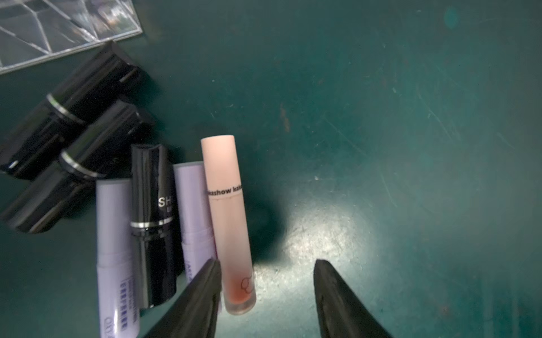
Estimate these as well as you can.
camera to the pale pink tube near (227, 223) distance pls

Close to 10.3 cm.

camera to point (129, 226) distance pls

Close to 10.0 cm.

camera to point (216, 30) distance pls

Close to 11.3 cm.

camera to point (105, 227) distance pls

Close to 9.7 cm.

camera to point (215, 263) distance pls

Close to 9.2 cm.

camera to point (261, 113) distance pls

Close to 11.9 cm.

